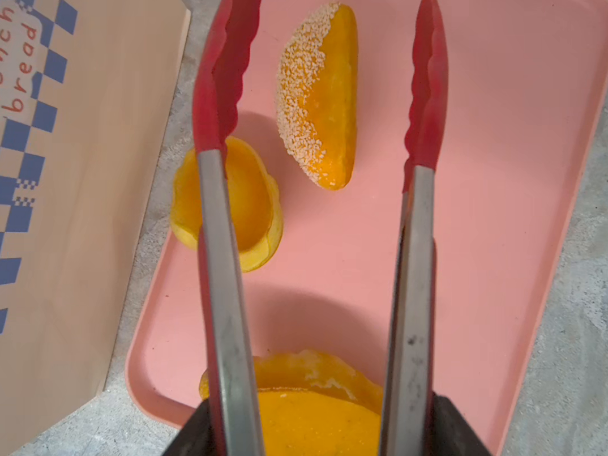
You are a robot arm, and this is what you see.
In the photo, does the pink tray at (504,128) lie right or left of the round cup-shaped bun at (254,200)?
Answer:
Right
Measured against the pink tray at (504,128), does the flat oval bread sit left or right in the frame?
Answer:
Left
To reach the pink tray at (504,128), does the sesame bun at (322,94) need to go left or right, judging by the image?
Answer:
Right
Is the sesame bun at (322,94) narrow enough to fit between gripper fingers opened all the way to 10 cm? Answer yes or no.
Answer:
Yes
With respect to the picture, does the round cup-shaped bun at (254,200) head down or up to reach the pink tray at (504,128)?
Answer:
Up
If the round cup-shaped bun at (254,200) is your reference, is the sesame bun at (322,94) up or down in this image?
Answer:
Up
